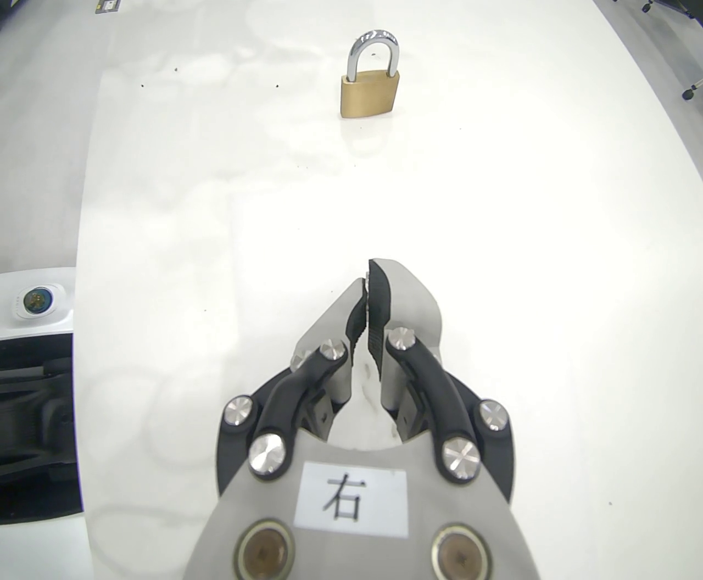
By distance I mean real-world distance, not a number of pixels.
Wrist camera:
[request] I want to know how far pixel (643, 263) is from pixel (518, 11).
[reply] about 313 mm
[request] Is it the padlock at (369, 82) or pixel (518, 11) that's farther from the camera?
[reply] pixel (518, 11)
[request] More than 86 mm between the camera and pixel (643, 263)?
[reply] yep
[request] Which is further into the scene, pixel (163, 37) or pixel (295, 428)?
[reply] pixel (163, 37)
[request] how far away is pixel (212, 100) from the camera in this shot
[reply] about 212 mm
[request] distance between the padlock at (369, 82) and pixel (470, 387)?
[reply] about 228 mm
